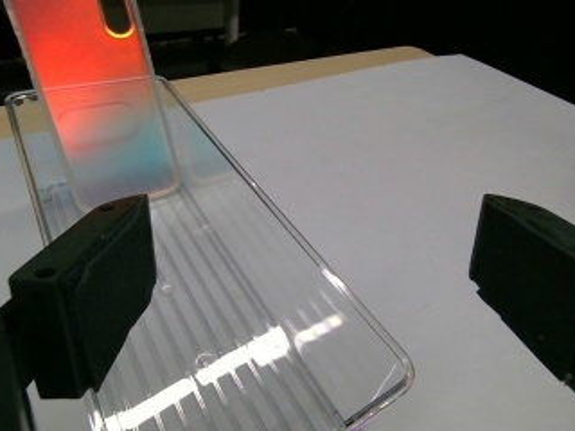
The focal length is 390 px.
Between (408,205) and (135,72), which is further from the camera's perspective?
(408,205)

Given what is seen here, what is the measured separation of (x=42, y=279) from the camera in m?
0.062

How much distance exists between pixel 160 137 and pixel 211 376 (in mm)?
178

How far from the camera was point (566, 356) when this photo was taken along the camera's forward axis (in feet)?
0.233

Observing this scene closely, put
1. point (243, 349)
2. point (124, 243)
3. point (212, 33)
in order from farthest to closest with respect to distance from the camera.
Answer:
1. point (212, 33)
2. point (243, 349)
3. point (124, 243)

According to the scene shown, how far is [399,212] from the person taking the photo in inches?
12.48

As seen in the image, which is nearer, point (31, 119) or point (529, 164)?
point (31, 119)

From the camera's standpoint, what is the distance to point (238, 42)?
1.133 meters

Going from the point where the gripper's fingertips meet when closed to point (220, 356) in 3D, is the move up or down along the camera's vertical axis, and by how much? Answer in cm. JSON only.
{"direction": "down", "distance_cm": 7.3}

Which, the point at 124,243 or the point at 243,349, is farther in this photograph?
the point at 243,349

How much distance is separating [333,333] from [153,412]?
104 millimetres

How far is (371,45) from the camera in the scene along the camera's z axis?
1.386m

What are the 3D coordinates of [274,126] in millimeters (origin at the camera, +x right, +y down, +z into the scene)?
(-14, -89, 392)

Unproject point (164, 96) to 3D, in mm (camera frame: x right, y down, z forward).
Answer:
(-89, -87, 282)

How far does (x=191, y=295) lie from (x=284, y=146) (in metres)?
0.184

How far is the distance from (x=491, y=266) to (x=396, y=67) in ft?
1.713

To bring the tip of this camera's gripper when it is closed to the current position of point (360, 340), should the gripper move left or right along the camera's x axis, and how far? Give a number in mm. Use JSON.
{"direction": "right", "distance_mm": 33}

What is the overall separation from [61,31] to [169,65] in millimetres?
1832

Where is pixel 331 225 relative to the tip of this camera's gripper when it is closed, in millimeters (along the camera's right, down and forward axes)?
(23, 6, 184)

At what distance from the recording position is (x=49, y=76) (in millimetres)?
245

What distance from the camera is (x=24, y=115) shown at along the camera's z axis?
0.250 meters

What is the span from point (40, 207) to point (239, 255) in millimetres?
122

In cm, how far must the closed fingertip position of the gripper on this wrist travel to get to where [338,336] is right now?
13.6

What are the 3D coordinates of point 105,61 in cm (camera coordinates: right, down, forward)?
(-12.2, -10.3, 25.9)

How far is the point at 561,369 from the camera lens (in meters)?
0.072

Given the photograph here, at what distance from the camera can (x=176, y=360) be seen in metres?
0.202

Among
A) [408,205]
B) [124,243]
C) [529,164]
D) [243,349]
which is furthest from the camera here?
[529,164]
